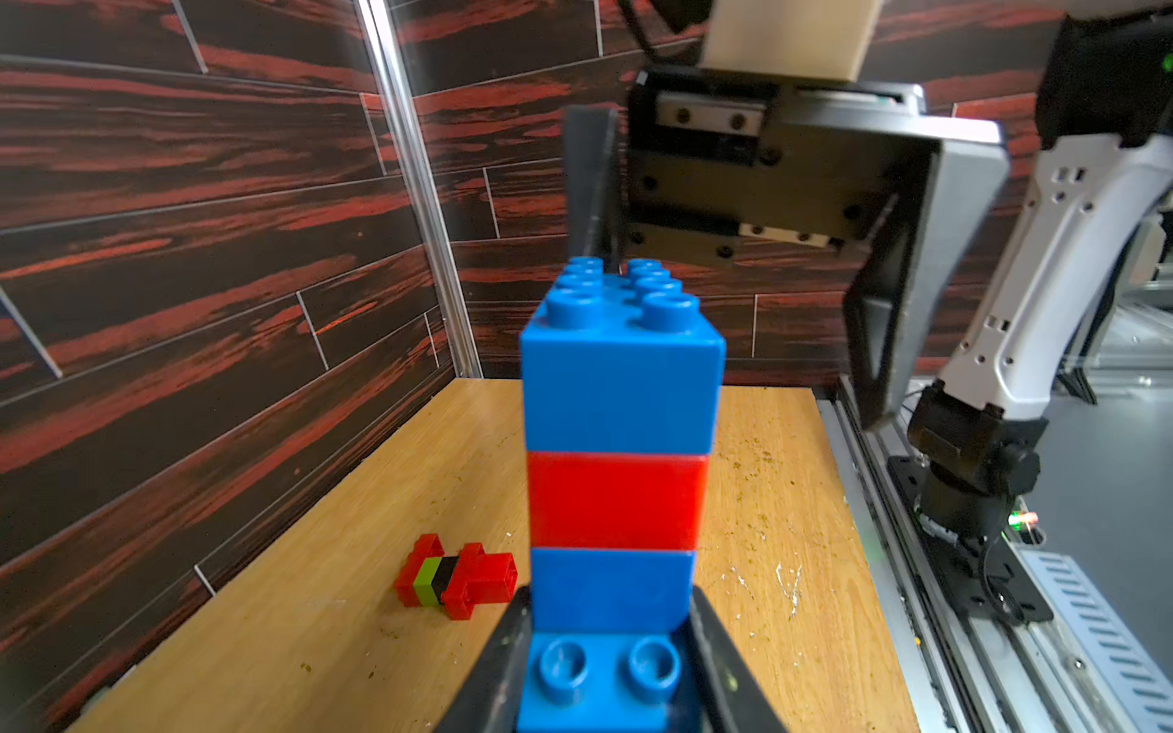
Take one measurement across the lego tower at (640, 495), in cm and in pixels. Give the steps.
Real span ≈ 3.1 cm
Edge pixels: (528, 494), (703, 496)
Span in the image = √((703 - 528)² + (496 - 494)²) = 175 px
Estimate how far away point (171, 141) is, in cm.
41.8
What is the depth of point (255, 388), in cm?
49.9
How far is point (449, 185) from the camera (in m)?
0.73
